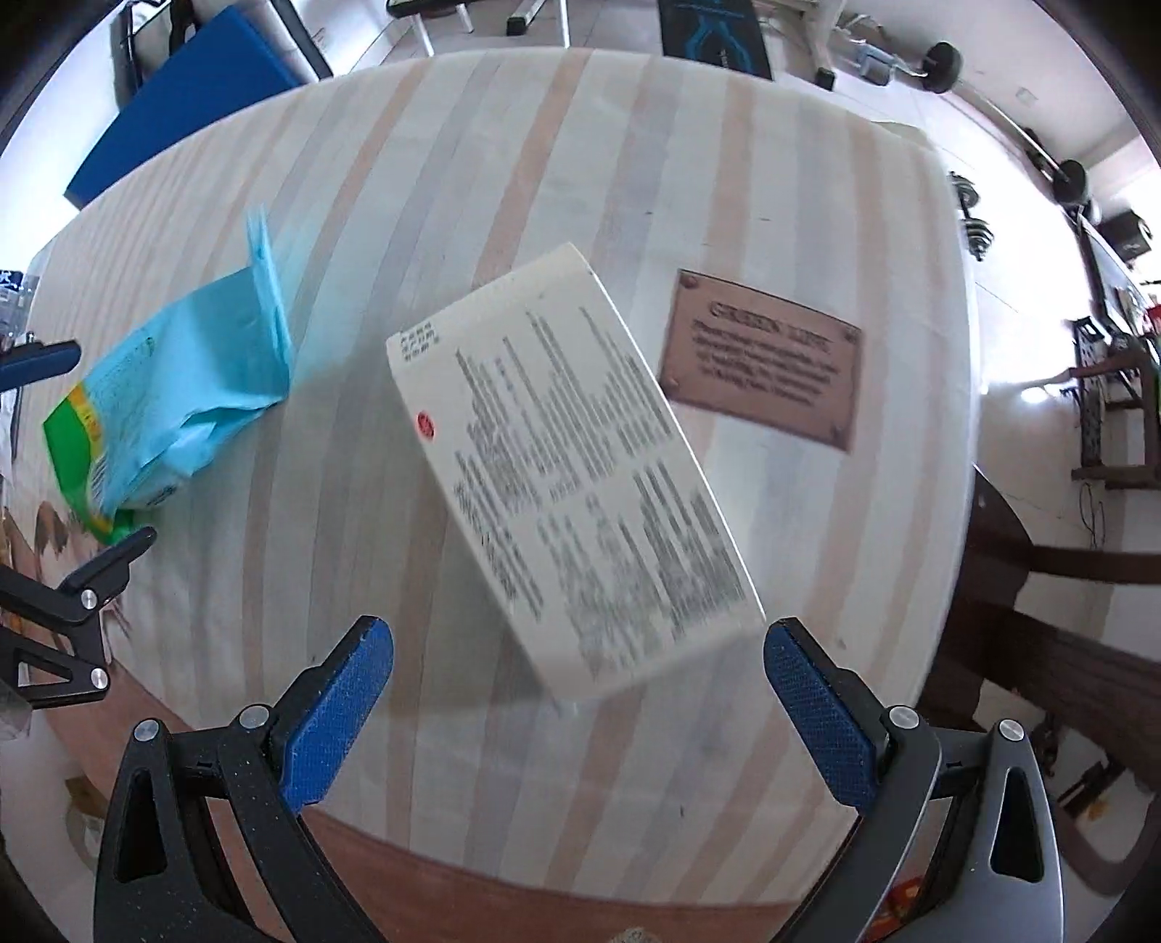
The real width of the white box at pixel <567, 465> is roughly 0.07 metres.
